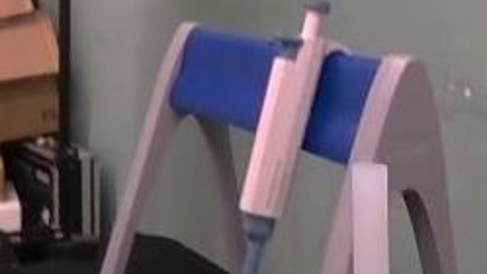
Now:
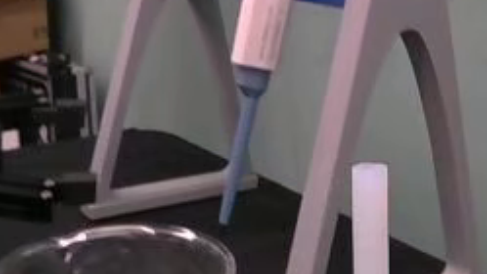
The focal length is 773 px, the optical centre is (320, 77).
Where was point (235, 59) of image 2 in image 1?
[243, 206]
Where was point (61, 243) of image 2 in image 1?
out of view
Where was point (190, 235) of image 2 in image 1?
out of view
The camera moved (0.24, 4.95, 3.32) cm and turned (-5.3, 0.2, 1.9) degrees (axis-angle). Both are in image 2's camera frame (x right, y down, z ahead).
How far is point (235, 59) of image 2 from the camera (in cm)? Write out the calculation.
In image 1: (243, 206)
Lens distortion: small
Without the rotation = (243, 206) rotated by (5.3, -0.2, -1.9) degrees = (244, 136)
Shift in y = 136 − 59 = 77 px
Pixels from centre = 136 − 77 = 59 px
Depth = (focal length × move down − pixels from centre × move ahead) ÷ shift = (773 × 4.95 − 59 × 3.32) ÷ 77 = (3826.35 − 195.88) ÷ 77 = 3630.47 ÷ 77 = 47.1 cm
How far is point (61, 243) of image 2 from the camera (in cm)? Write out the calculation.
In image 1: out of view, so can't triangulate
Depth ≈ 33.5 cm
